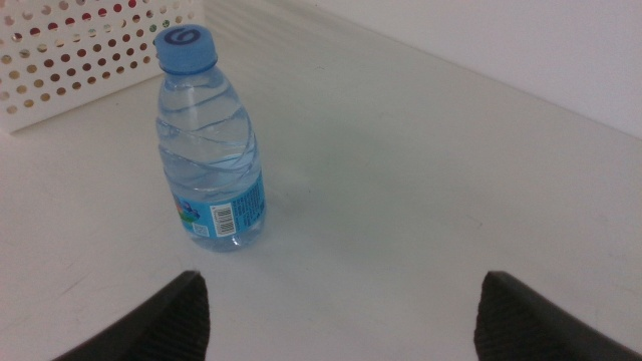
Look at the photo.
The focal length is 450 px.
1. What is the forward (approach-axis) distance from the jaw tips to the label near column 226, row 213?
approx. 0.188 m
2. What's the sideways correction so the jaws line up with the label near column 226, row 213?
0.072 m left
